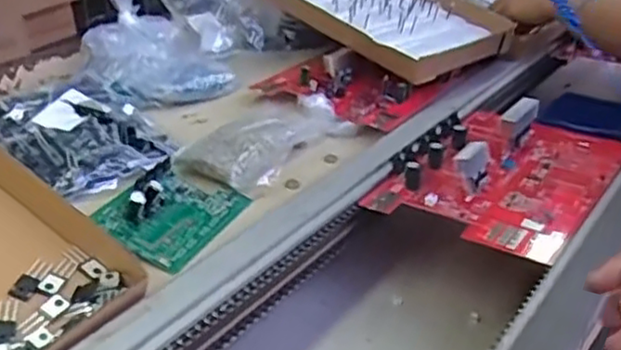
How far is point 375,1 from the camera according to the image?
1.027 m

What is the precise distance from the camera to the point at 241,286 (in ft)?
1.861

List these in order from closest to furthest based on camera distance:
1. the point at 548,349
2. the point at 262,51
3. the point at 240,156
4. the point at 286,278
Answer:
the point at 548,349
the point at 286,278
the point at 240,156
the point at 262,51

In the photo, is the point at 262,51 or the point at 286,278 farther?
the point at 262,51

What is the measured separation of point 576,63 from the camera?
1.163 meters

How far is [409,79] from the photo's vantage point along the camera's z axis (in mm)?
886

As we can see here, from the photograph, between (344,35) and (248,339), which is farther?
(344,35)

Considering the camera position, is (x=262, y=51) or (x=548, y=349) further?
(x=262, y=51)

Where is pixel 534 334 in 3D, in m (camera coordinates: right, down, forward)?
(0.164, 0.117, 0.494)

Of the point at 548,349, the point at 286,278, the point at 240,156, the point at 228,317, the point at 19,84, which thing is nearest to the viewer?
the point at 548,349

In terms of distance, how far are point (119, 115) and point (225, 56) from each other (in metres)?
0.245

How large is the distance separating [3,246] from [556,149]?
584 mm

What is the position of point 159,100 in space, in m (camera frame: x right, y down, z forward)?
(-0.184, -0.090, 0.863)

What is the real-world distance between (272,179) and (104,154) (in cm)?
17.5

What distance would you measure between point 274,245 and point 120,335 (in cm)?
15.7

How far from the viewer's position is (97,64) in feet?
2.950

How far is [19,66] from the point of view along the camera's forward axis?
878 mm

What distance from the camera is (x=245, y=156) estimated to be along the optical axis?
2.393ft

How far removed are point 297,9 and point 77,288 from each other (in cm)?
56.9

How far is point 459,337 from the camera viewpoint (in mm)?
672

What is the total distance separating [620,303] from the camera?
0.323 meters

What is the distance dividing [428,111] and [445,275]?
220 millimetres

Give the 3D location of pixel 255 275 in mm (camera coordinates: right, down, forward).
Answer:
(-46, 84, 580)
